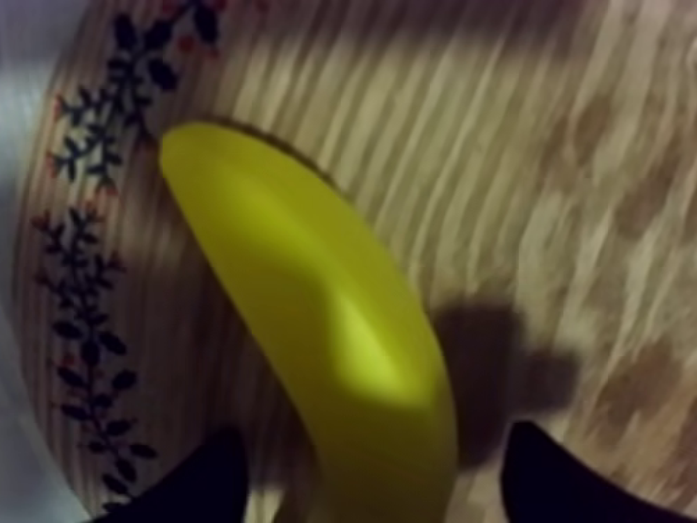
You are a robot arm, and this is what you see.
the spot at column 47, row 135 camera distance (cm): 12.2
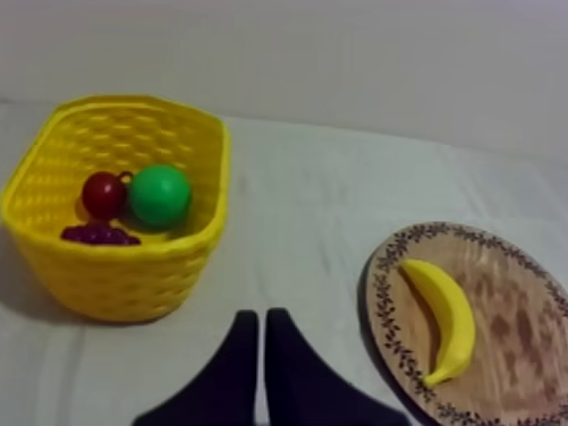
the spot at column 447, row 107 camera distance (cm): 72.8
